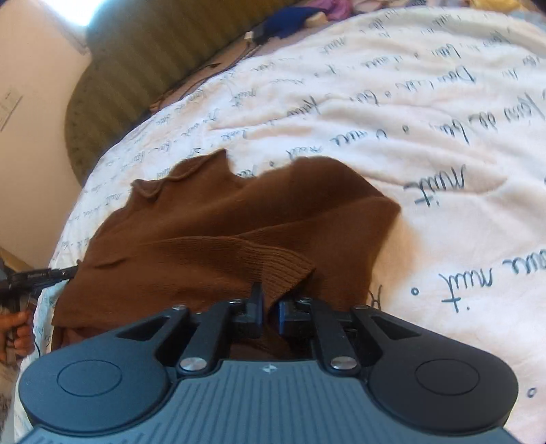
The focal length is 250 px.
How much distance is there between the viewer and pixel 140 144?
16.17 inches

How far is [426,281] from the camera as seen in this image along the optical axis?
0.12 meters

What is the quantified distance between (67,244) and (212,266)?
44.9cm

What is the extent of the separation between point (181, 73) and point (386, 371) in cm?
109.4

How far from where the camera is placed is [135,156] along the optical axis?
395 mm

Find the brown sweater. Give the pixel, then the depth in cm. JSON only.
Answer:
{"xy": [218, 239], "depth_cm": 16.6}

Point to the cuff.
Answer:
(283,269)

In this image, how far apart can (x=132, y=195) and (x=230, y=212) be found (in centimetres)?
21.1

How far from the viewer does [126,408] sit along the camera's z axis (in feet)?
0.12

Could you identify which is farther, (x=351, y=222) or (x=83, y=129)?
(x=83, y=129)

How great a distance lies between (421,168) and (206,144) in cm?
24.3

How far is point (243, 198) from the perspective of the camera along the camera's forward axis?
19.2 centimetres

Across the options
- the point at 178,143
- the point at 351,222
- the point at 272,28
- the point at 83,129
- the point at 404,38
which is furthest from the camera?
the point at 83,129

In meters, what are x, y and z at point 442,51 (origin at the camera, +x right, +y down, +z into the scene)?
(0.190, -0.197, 0.179)

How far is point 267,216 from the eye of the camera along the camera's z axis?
17.9 cm

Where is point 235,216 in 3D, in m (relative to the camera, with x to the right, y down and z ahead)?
(-0.026, -0.010, 0.192)

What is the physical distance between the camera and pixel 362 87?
212 mm

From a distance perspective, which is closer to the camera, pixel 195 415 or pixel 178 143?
pixel 195 415

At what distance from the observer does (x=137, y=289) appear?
19.8 cm
